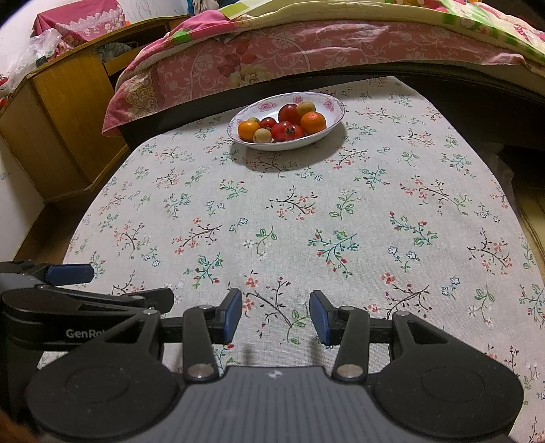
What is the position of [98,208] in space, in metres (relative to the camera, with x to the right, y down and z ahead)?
(-0.319, -0.052, 0.375)

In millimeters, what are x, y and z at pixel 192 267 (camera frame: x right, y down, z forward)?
(-87, 31, 255)

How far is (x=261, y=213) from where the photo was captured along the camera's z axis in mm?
282

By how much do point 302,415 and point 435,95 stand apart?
58.9 centimetres

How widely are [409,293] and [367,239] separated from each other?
0.218 ft

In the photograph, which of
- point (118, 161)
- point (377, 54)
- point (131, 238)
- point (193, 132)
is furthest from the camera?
point (118, 161)

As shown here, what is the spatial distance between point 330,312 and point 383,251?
0.458ft

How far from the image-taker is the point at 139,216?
0.331 meters

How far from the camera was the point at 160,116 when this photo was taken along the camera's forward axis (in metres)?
0.489

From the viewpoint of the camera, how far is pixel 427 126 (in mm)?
320

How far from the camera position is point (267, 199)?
0.966ft

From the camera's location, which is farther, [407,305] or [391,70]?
[391,70]

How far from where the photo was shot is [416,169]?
0.270m

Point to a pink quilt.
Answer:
(273,58)

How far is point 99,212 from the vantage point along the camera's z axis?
0.367 metres

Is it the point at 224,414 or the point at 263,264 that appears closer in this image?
the point at 224,414

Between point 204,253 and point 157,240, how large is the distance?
7.7 centimetres

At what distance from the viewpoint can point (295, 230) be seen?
0.841 feet
